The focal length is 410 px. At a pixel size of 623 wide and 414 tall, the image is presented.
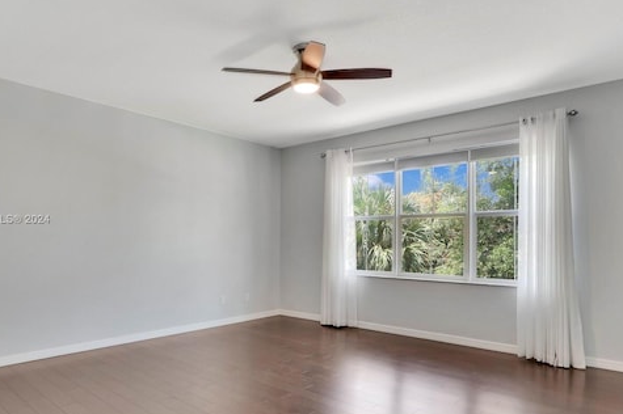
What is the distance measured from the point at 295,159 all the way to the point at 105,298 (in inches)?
137

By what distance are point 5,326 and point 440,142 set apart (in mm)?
5070

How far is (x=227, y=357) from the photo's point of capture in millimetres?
4176

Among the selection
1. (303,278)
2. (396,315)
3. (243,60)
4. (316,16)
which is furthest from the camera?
(303,278)

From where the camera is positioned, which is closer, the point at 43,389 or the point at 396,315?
the point at 43,389

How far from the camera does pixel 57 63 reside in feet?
11.7

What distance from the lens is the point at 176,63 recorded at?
3544 mm

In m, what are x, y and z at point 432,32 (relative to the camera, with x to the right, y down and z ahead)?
(0.88, -1.28, 3.06)

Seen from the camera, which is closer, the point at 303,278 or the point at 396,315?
the point at 396,315

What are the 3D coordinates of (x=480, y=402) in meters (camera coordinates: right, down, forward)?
(1.28, 1.48, 3.06)

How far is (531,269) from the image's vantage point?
13.9 feet

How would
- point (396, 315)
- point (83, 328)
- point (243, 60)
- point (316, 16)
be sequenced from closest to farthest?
point (316, 16)
point (243, 60)
point (83, 328)
point (396, 315)

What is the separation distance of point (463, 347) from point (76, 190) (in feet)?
15.3

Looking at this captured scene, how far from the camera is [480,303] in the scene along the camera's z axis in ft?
15.3

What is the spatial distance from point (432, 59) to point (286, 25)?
1338 millimetres

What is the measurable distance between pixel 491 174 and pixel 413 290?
168 centimetres

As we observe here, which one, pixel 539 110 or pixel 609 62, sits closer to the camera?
pixel 609 62

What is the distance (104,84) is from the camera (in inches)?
160

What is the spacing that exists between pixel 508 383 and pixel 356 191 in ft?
10.5

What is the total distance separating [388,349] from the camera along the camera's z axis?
180 inches

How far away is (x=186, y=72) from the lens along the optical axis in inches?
147

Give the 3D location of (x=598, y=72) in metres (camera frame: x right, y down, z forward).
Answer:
(2.62, -1.22, 3.83)

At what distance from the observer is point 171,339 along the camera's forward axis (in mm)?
4854
